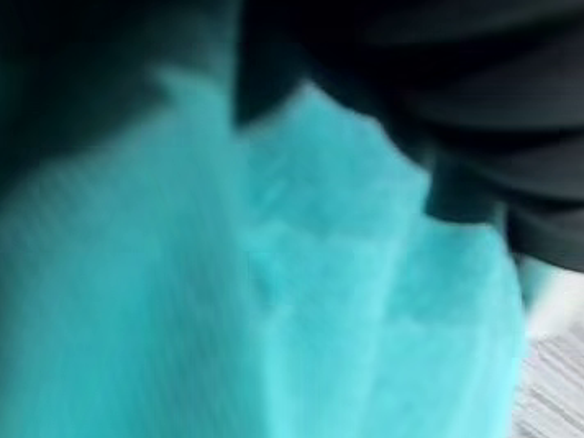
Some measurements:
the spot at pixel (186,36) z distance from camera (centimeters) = 6.4
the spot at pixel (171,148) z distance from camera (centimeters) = 6.1
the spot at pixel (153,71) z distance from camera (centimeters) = 6.1
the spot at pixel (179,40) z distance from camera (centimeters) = 6.4
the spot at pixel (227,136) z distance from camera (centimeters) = 6.7
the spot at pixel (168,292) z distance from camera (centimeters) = 5.7
